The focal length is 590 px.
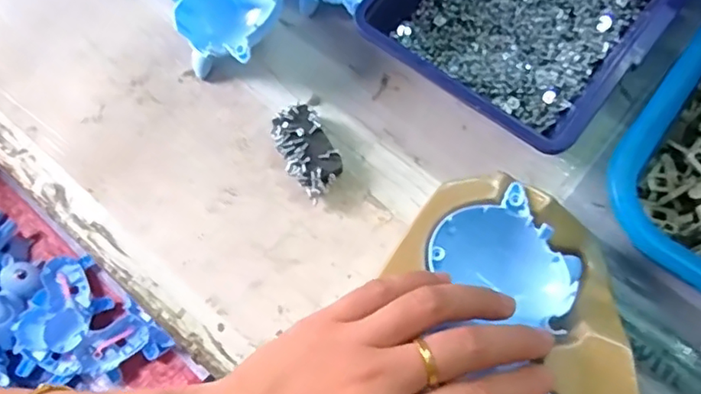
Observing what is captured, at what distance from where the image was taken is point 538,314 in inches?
11.10

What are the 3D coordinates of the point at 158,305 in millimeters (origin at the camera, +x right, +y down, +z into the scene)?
(-109, 62, 335)

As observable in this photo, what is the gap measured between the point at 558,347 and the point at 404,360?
0.083 m

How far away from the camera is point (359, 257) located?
0.345 meters

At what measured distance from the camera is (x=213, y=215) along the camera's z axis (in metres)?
0.356

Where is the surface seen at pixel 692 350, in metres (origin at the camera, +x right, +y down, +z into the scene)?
(0.186, 0.083, 0.318)

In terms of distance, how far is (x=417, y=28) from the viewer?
1.217 feet

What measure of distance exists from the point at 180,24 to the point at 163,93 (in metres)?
0.046

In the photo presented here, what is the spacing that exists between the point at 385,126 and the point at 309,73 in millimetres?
65

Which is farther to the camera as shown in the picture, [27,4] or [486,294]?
[27,4]

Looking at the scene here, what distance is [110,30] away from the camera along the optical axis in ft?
1.327

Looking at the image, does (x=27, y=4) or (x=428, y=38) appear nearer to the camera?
(x=428, y=38)

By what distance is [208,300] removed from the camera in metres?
0.337

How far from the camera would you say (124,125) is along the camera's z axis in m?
0.379

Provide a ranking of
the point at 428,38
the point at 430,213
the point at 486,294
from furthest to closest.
the point at 428,38 > the point at 430,213 > the point at 486,294

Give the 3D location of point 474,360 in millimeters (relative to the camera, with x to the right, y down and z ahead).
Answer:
(49, 65, 234)

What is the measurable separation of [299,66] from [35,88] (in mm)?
175

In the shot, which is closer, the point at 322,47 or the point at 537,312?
the point at 537,312

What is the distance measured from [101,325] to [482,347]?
89.2 cm

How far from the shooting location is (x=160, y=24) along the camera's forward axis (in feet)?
1.325

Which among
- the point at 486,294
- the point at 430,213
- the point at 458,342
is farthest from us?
the point at 430,213

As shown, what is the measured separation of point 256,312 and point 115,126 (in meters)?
0.154

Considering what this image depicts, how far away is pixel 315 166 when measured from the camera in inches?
13.76
